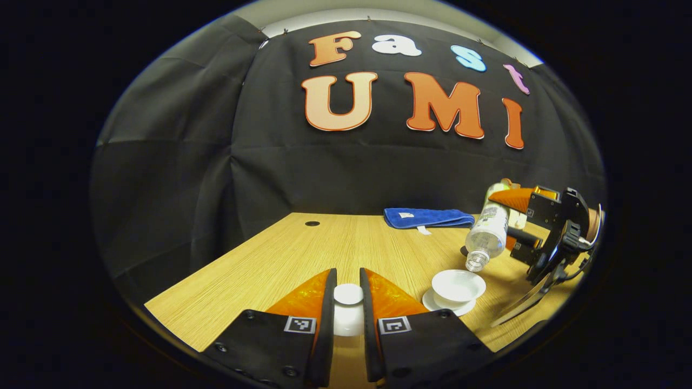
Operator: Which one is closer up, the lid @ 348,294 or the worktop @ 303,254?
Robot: the lid
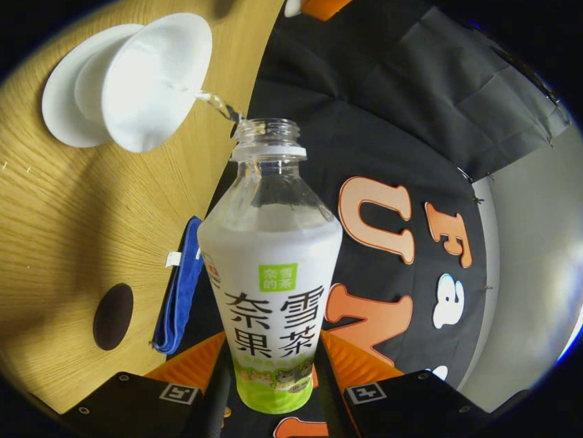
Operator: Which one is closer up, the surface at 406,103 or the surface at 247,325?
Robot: the surface at 247,325
